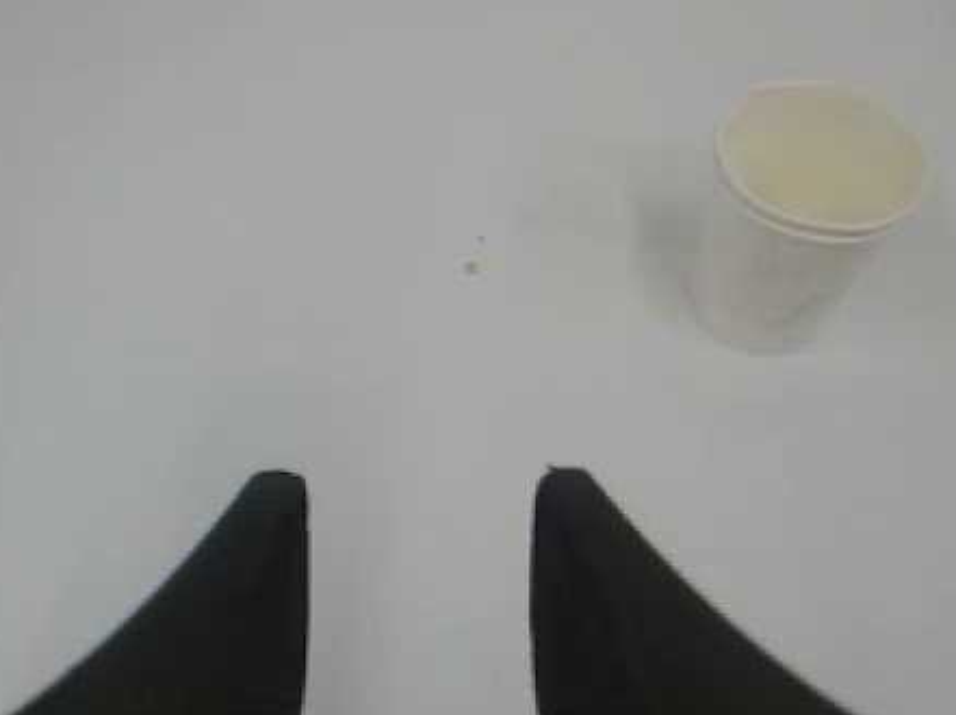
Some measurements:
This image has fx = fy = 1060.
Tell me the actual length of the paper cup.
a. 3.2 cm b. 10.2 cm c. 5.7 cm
b. 10.2 cm
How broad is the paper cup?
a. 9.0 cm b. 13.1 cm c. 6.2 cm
c. 6.2 cm
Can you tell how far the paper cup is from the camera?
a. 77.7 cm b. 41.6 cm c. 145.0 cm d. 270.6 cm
b. 41.6 cm
